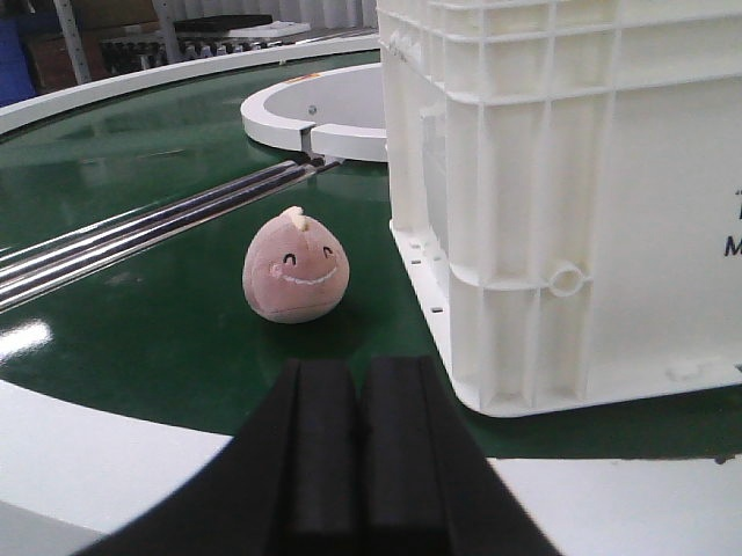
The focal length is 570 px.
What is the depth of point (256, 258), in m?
0.396
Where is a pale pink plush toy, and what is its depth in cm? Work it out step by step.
Location: (297, 271)
Edges: (254, 310), (331, 233)
Size in pixels = sqrt((331 - 254)^2 + (310 - 233)^2) = 109 px
Real size ≈ 7.6 cm
Distance = focal length * real size / size in pixels = 570 * 7.6 / 109 = 39.7 cm
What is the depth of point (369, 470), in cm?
8.1
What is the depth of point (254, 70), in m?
1.553
